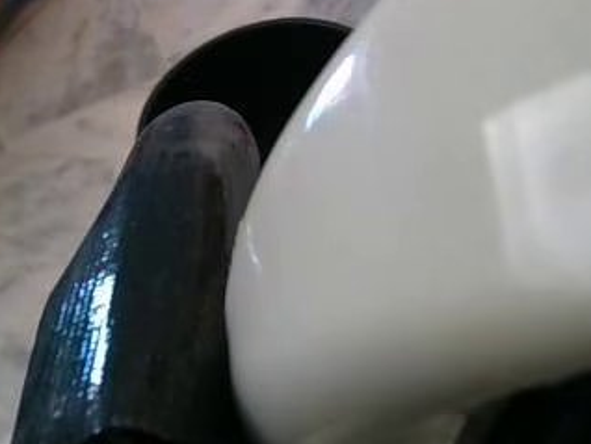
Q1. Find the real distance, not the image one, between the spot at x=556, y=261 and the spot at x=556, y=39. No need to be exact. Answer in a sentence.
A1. The distance from the spot at x=556, y=261 to the spot at x=556, y=39 is 2 centimeters.

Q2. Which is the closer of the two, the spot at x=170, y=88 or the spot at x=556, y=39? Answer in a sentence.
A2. Checking the spot at x=170, y=88 against the spot at x=556, y=39, the one with less depth is the spot at x=556, y=39.

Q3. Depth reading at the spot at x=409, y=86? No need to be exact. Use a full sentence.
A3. The camera's distance to the spot at x=409, y=86 comes out to 8 centimeters.

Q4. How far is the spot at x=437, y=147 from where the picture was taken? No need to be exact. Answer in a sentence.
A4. The estimated depth of the spot at x=437, y=147 from the camera is 7 centimeters.

